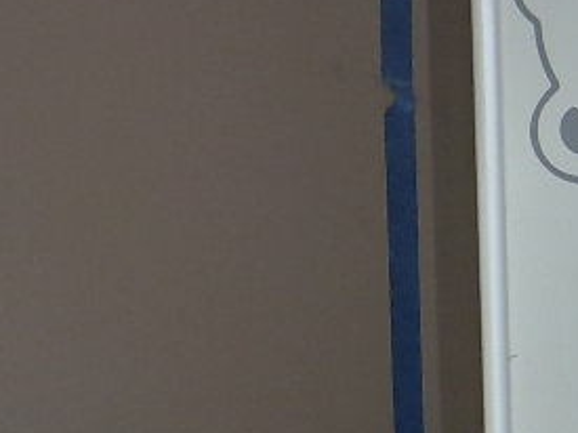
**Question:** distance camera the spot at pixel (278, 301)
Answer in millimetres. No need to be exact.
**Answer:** Looks like 323 millimeters.

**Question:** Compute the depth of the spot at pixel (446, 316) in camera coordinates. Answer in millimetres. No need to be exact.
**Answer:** Roughly 327 millimeters from the viewpoint.

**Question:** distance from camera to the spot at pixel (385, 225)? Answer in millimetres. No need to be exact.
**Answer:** Its depth is about 322 millimeters.

